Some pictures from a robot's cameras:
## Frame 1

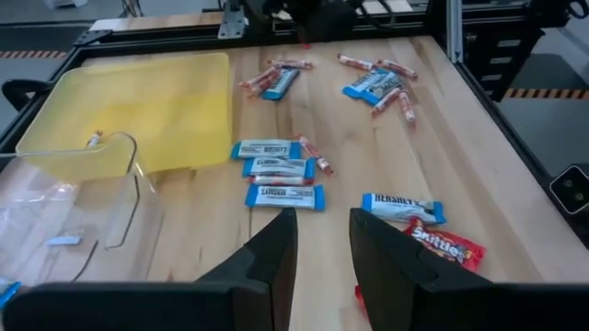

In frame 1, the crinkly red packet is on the right.
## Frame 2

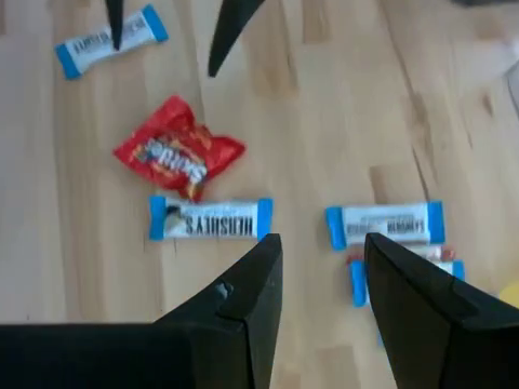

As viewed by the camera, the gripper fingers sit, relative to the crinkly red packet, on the right.
